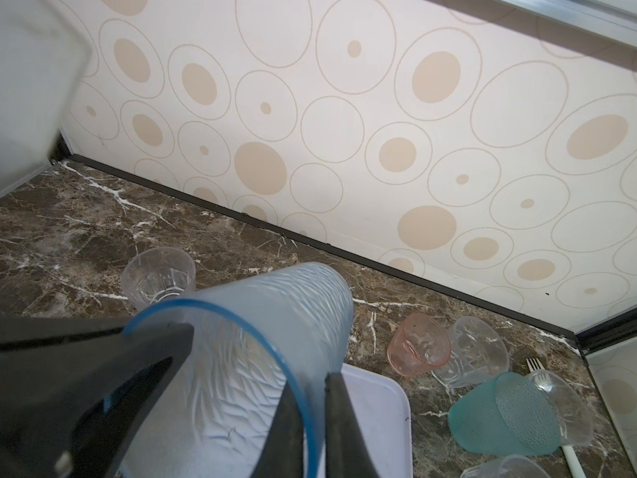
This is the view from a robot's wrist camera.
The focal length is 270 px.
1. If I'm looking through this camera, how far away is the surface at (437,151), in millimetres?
417mm
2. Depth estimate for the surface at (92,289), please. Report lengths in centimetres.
39.4cm
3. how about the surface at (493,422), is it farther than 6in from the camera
Yes
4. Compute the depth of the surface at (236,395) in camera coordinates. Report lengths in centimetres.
14.0cm
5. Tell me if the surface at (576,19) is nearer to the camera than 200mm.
No
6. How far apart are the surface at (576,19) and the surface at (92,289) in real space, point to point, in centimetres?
66.3cm
